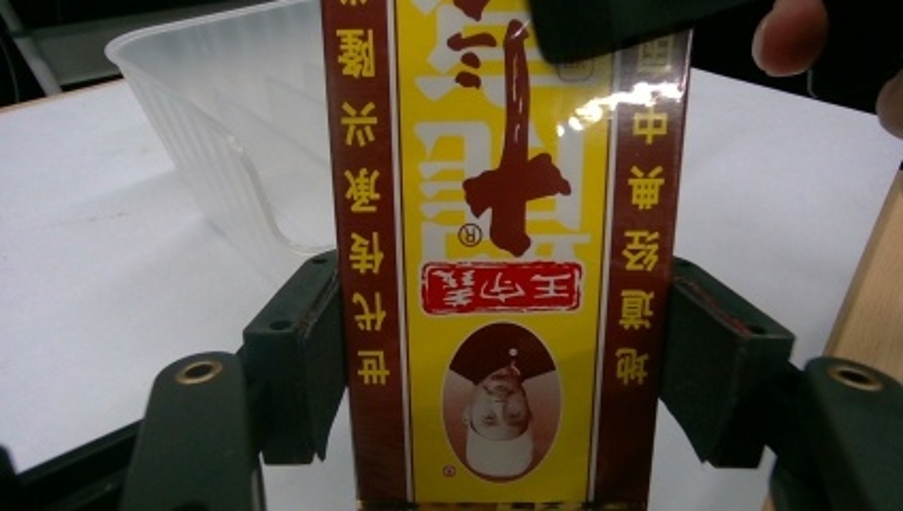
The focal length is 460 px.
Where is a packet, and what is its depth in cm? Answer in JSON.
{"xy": [505, 154], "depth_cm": 7.5}
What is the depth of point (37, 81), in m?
1.314
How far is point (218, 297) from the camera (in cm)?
21.9
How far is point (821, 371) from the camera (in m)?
0.064
